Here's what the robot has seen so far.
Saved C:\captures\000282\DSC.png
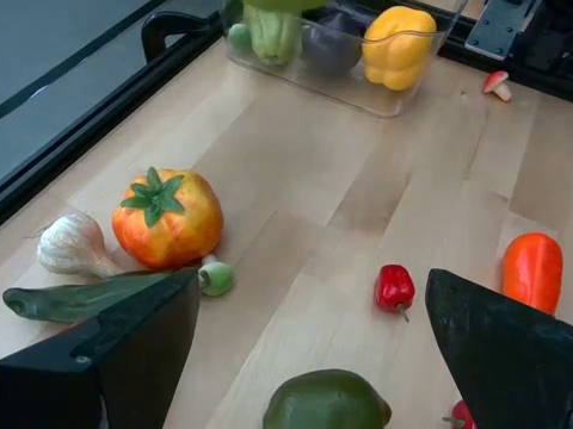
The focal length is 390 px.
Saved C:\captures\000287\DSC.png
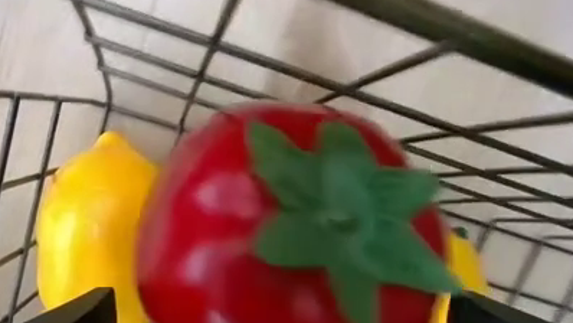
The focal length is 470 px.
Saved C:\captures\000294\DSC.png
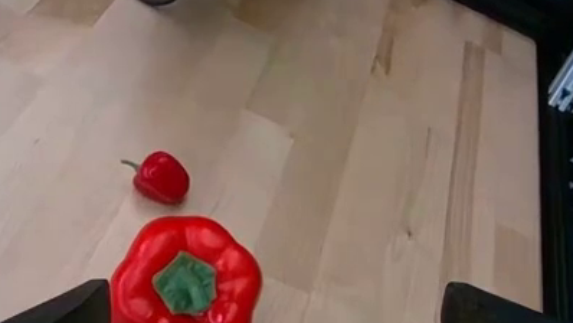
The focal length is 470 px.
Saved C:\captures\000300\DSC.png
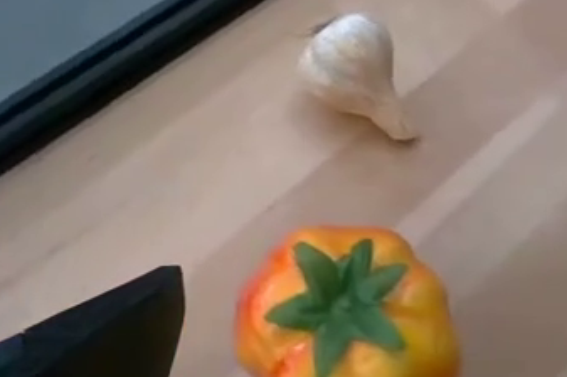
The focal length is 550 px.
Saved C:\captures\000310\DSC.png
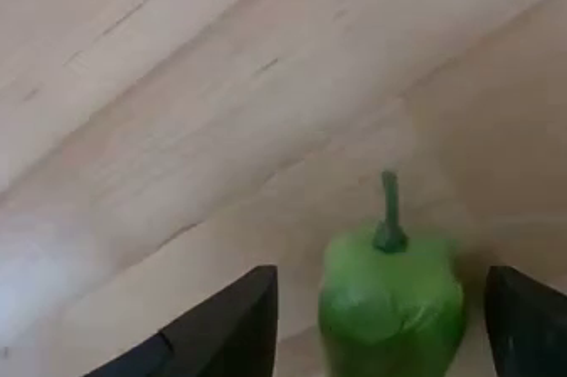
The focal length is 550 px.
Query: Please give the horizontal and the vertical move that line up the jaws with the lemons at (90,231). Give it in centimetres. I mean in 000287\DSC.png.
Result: Left: 5.1 centimetres, then up: 0.6 centimetres
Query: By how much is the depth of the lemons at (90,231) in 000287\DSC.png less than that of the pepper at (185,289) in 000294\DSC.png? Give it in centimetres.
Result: 7.1 centimetres
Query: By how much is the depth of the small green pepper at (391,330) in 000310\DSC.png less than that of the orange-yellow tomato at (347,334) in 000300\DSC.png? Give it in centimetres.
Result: 7.9 centimetres
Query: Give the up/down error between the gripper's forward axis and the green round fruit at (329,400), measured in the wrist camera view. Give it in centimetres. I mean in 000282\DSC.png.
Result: Down: 12.1 centimetres
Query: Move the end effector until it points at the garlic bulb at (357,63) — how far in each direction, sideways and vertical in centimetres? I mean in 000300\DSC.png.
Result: Left: 0.1 centimetres, then up: 2.9 centimetres
